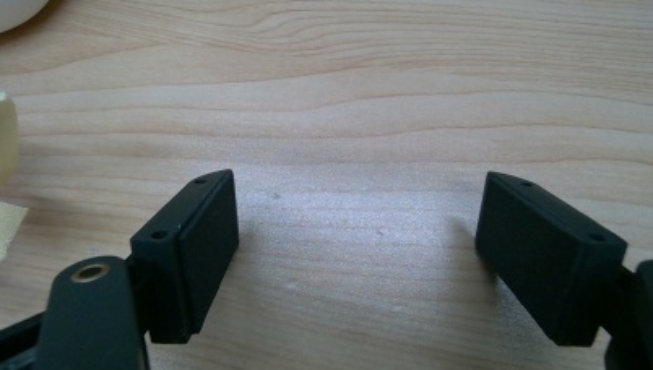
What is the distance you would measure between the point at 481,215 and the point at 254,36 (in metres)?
0.112

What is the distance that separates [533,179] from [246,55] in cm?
11.2

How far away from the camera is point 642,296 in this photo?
0.181 ft

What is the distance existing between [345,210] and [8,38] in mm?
155

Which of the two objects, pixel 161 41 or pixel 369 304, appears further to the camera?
pixel 161 41

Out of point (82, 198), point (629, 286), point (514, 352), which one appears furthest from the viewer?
point (82, 198)

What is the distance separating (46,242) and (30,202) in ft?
0.055

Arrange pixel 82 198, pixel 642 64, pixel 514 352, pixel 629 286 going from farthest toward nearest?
pixel 642 64, pixel 82 198, pixel 514 352, pixel 629 286

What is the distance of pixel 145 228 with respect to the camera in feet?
0.204

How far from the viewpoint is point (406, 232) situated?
10.3 cm

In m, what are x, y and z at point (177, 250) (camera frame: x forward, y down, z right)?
(0.060, 0.011, -0.025)

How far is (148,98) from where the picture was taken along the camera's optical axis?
0.422ft

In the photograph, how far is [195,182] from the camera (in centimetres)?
8.0

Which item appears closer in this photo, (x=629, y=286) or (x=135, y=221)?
(x=629, y=286)

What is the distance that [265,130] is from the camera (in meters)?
0.121

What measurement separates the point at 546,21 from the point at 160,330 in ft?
0.578

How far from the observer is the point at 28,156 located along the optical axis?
0.384 feet

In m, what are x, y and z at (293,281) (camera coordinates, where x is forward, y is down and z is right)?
(0.097, 0.026, -0.009)

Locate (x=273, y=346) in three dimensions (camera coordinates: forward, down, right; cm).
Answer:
(8.9, 4.1, -1.3)

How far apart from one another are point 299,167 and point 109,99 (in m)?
0.076

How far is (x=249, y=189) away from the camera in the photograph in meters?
0.110

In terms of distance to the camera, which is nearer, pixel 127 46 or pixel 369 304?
pixel 369 304

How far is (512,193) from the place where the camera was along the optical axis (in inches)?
3.03
